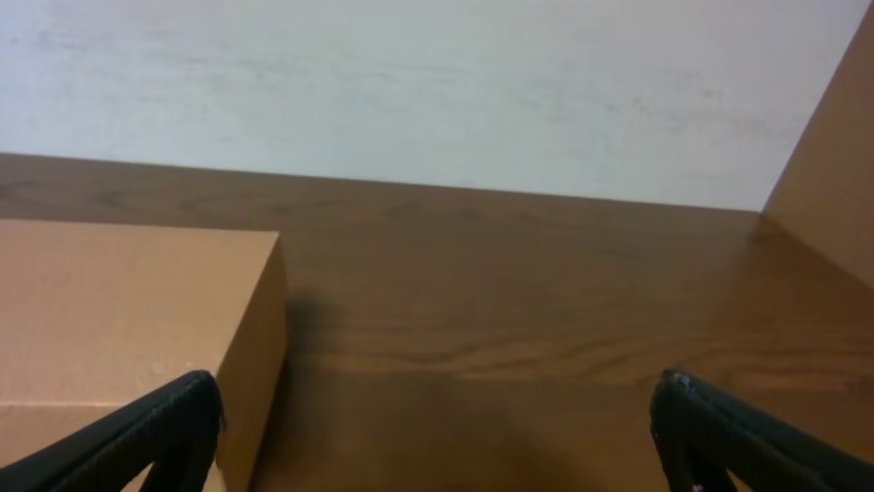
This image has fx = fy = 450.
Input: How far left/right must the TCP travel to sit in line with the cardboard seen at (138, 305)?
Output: left: 140 millimeters
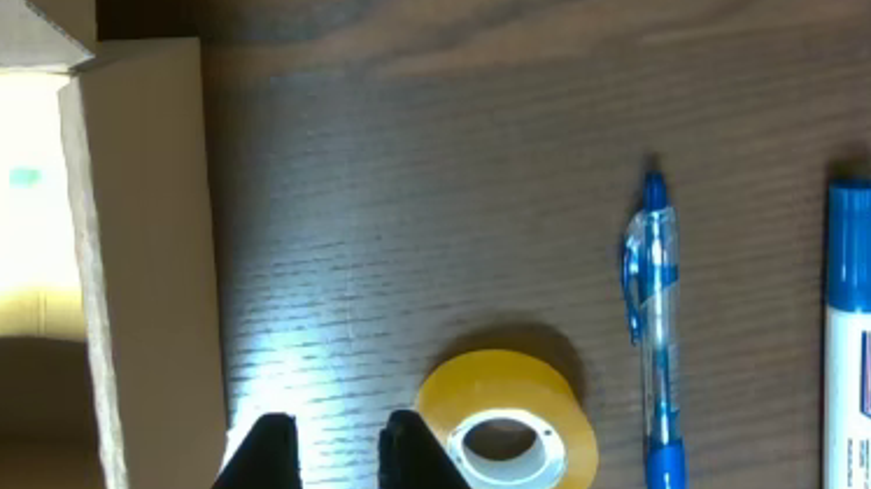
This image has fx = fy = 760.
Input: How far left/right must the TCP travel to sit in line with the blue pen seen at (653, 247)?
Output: right: 93 millimeters
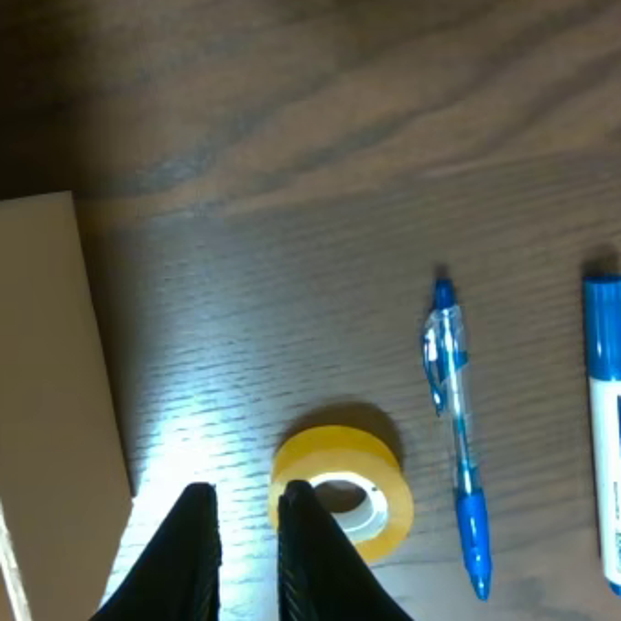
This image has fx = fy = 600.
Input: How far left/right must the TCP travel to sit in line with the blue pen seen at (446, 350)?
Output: right: 74 millimeters
